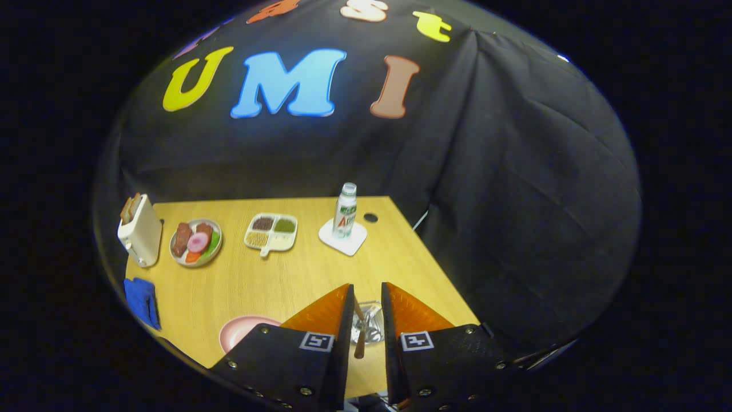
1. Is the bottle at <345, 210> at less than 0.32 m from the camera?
no
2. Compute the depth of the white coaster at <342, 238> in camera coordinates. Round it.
The depth is 0.57 m.
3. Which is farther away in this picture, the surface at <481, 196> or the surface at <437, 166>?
The surface at <437, 166>, I'd say.
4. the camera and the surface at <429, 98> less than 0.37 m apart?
no
